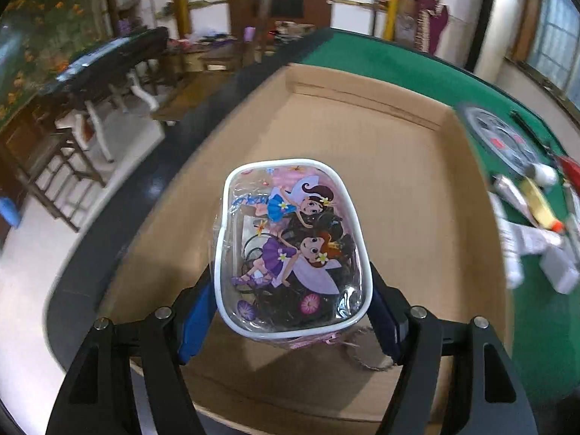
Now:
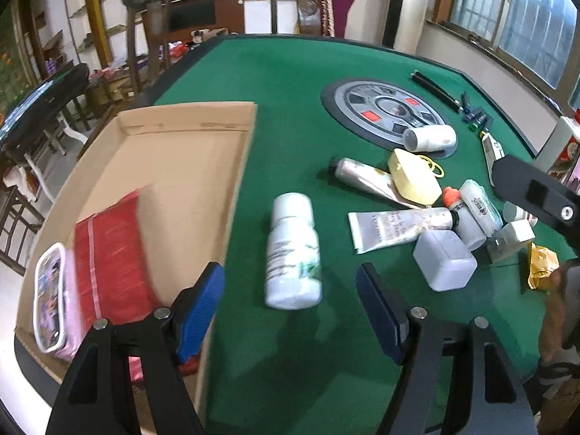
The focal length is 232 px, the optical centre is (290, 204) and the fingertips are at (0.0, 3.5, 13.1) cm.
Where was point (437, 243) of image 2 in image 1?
[561, 256]
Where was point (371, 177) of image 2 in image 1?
[518, 196]
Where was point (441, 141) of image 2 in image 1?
[547, 179]
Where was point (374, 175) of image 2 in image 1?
[519, 195]
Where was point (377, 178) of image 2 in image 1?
[520, 197]
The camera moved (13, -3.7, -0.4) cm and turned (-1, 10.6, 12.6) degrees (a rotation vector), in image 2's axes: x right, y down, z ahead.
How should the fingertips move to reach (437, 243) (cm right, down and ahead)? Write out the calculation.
Match in image 1: (561, 256)
Lens distortion: too large to triangulate
Estimated depth ≈ 14.6 cm
Right of the camera ≈ 11.0 cm
Down from the camera ≈ 2.9 cm
From the fingertips = (right, down, depth) − fingertips = (11.0, 2.9, 14.6) − (0.0, 3.5, 13.1) = (11.0, -0.6, 1.5) cm
Between the fingers? no
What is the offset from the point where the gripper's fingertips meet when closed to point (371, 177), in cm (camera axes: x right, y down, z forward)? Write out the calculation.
Match in image 1: (518, 196)
Lens distortion: too large to triangulate
Estimated depth ≈ 20.3 cm
Right of the camera ≈ 7.4 cm
Down from the camera ≈ -2.5 cm
From the fingertips = (right, down, depth) − fingertips = (7.4, -2.5, 20.3) − (0.0, 3.5, 13.1) = (7.4, -6.0, 7.2) cm
Between the fingers? no
